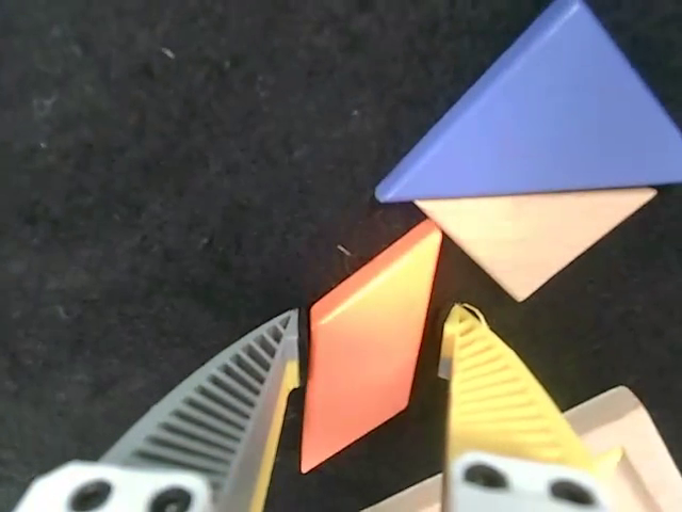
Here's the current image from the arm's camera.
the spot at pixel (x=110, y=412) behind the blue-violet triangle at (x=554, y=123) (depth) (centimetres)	4
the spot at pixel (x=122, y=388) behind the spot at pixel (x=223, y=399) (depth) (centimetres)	3
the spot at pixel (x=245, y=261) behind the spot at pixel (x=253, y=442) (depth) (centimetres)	2
